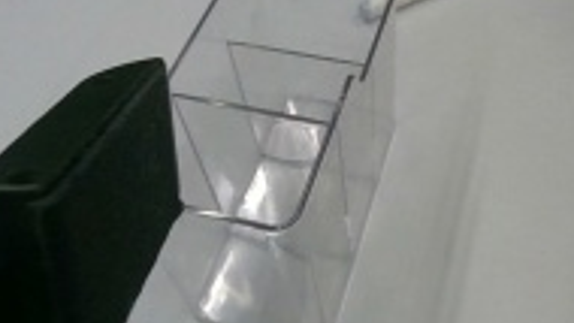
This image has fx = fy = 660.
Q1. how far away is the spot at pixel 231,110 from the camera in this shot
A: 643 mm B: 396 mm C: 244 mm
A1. C

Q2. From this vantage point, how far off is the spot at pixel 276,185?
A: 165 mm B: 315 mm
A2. B

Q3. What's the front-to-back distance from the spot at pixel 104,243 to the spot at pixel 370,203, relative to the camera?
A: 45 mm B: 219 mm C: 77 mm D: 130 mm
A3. B

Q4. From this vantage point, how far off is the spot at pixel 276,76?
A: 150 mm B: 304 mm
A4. B

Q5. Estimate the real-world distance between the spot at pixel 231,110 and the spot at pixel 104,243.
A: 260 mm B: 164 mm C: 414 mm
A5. B

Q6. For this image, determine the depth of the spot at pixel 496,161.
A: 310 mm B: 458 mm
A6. A

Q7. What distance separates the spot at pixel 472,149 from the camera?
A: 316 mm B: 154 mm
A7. A

